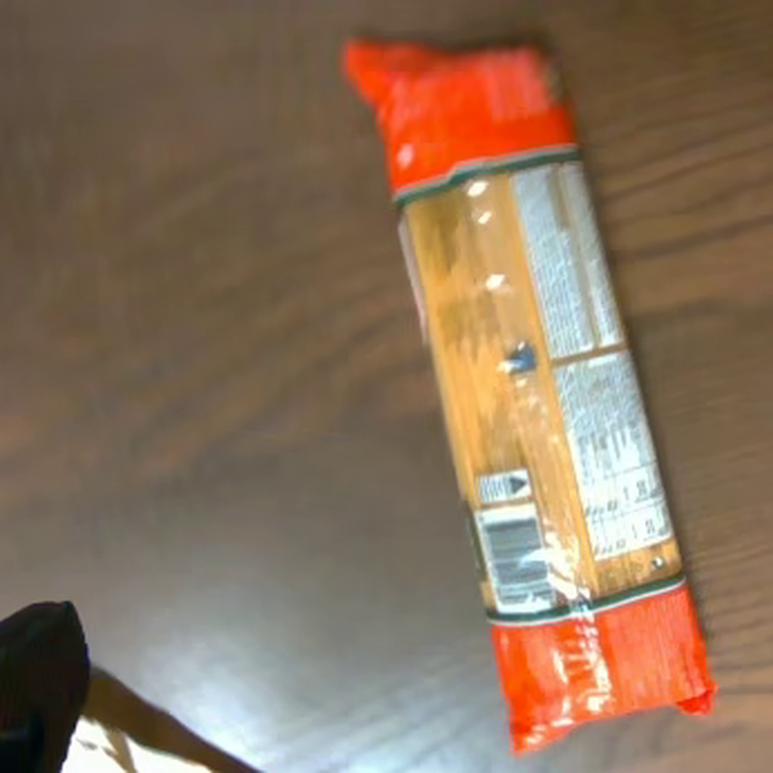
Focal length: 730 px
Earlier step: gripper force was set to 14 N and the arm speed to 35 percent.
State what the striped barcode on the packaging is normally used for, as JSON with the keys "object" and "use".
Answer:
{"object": "barcode", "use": "scanning to identify the product"}
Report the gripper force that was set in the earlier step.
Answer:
14 N
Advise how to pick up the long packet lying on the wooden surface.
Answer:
Grip it gently across its narrow width near the middle, and avoid squeezing or bending it.
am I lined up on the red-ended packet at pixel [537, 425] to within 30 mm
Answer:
No
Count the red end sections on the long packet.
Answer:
The packet has two red end sections.
